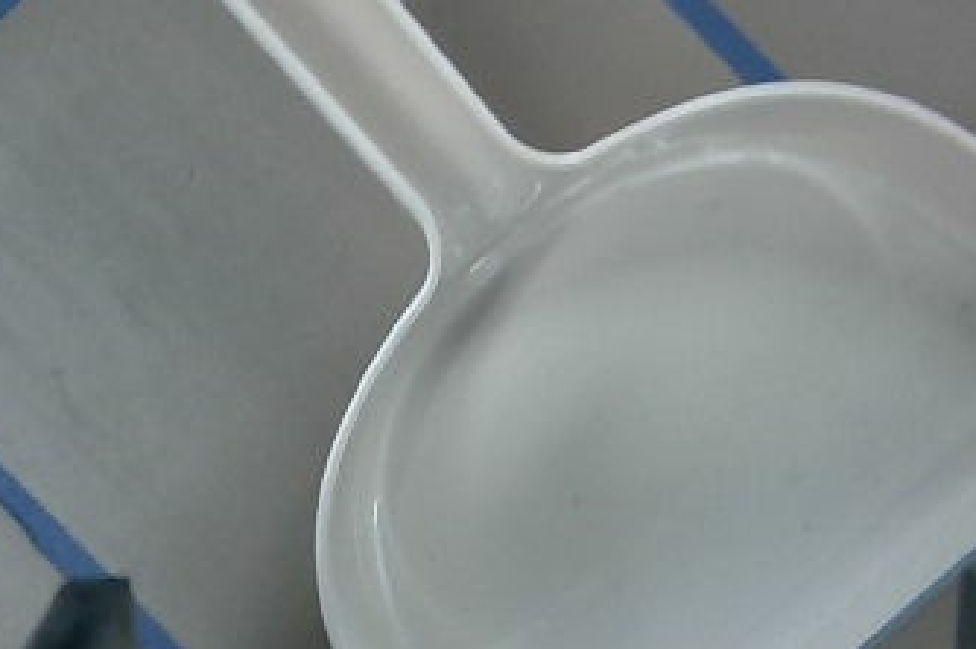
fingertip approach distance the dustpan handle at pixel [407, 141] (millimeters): 202
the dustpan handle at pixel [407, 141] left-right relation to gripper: left
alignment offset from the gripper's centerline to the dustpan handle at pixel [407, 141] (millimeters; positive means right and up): [-26, 27]
